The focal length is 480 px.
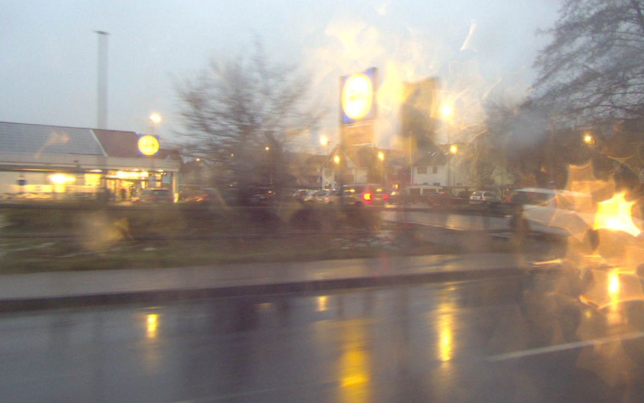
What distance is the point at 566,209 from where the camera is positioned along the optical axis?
49.6 ft

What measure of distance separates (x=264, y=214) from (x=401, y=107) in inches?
285

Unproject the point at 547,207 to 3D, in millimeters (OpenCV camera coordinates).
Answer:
(7254, 174, 15659)

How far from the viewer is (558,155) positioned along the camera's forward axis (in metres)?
28.2

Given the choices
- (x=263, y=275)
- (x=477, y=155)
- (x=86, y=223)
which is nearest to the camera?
(x=263, y=275)

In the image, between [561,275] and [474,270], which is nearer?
[474,270]

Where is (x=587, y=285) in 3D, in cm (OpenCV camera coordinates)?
(788, 238, 1445)

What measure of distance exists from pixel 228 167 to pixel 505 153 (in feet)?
46.8

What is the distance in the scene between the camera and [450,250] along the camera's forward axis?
11.8m

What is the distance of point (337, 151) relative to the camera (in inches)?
807

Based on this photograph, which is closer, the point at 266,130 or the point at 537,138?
the point at 266,130

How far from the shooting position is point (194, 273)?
819 centimetres

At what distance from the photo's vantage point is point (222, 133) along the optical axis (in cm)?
1714

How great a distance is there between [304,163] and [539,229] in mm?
8000

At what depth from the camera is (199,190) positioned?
58.5 feet

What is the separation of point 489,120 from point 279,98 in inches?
534

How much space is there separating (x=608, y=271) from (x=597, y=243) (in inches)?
33.0

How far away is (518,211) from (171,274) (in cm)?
1036

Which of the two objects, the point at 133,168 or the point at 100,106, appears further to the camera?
the point at 133,168

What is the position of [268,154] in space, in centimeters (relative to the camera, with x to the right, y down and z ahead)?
(-192, -160, 1718)

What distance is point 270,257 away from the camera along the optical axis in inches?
387

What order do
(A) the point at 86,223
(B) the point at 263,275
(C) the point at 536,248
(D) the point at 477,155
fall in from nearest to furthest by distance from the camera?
(B) the point at 263,275
(C) the point at 536,248
(A) the point at 86,223
(D) the point at 477,155

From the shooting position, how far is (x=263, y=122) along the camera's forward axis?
52.0 feet
